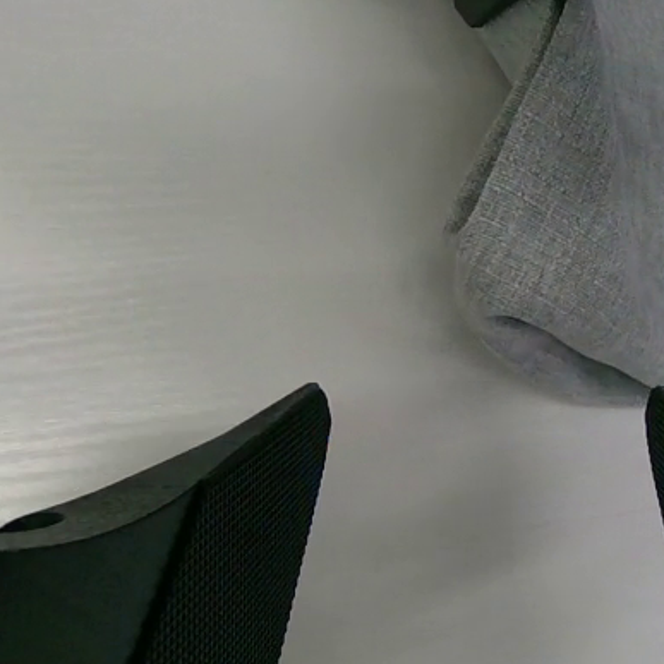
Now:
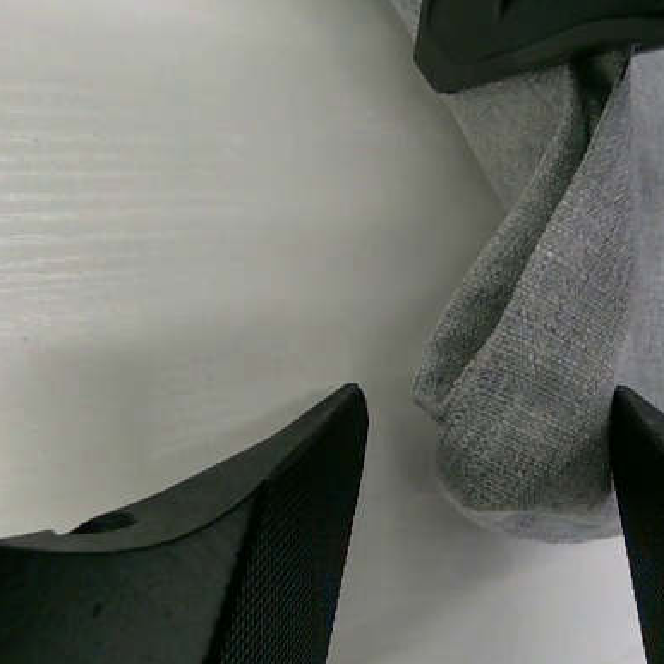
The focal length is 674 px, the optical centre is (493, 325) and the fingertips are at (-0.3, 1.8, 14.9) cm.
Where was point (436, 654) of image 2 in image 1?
[458, 473]
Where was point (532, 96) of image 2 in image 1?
[532, 15]
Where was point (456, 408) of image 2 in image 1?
[465, 234]
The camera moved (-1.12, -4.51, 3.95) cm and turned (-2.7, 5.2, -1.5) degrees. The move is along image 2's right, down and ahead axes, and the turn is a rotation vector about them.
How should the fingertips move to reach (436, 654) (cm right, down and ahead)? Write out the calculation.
In image 1: (458, 473)
Lens distortion: small
With the camera's turn undone = (458, 473) rotated by (2.7, -5.2, 1.5) degrees = (393, 439)
Parallax in y = 439 - 654 = -215 px
Pixels from centre = 439 - 325 = 114 px
Depth = (focal length · move down - pixels from centre · move ahead) / parallax = (674 · (-4.51) - 114 · 3.95) / (-215) = (-3039.74 - 450.3) / (-215) = -3490.04 / (-215) = 16.2 cm
Right of the camera = (x - centre x) · depth / focal length = (436 - 493) · 16.2 / 674 = -1.4 cm
Down from the camera = (y - centre y) · depth / focal length = (654 - 325) · 16.2 / 674 = 7.9 cm
From the fingertips = (right, down, depth) - fingertips = (-1.4, 7.9, 16.2) - (-0.3, 1.8, 14.9) = (-1.1, 6.1, 1.3) cm
If I closed now, would that point be between the fingertips? no
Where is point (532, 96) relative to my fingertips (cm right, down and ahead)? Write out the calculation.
In image 1: (532, 15)
Lens distortion: small
With the camera's turn undone = (532, 15) rotated by (2.7, -5.2, 1.5) degrees = (480, -23)
Parallax in y = -23 - 96 = -119 px
Pixels from centre = -23 - 325 = -348 px
Depth = (focal length · move down - pixels from centre · move ahead) / parallax = (674 · (-4.51) - (-348) · 3.95) / (-119) = (-3039.74 - (-1374.6)) / (-119) = -1665.14 / (-119) = 14.0 cm
Right of the camera = (x - centre x) · depth / focal length = (532 - 493) · 14.0 / 674 = 0.8 cm
Down from the camera = (y - centre y) · depth / focal length = (96 - 325) · 14.0 / 674 = -4.8 cm
From the fingertips = (right, down, depth) - fingertips = (0.8, -4.8, 14.0) - (-0.3, 1.8, 14.9) = (1.1, -6.6, -0.9) cm
If I closed now, would that point be between the fingertips? no
